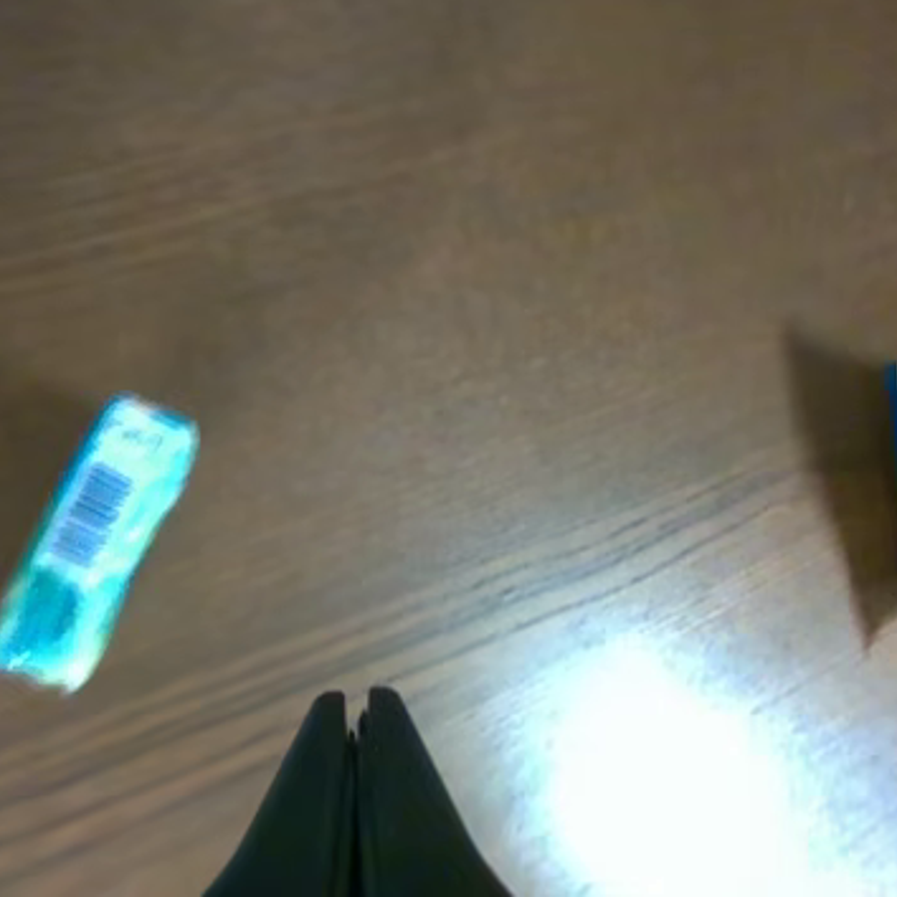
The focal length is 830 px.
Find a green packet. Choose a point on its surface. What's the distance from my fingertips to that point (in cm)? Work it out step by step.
Where the fingertips would meet: at (357, 733), depth ≈ 9.5 cm
Green packet: at (122, 482), depth ≈ 21.0 cm
Forward = object depth - fingertip depth = 21.0 - 9.5 = 11.5 cm
Right of the fingertips ≈ -6.1 cm
Down from the fingertips ≈ -2.3 cm
Total distance = √(forward² + right² + down²) = √(11.5² + (-6.1)² + (-2.3)²) = 13.2 cm
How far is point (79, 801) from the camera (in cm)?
24.9
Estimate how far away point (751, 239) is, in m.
0.357
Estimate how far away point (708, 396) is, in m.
0.342
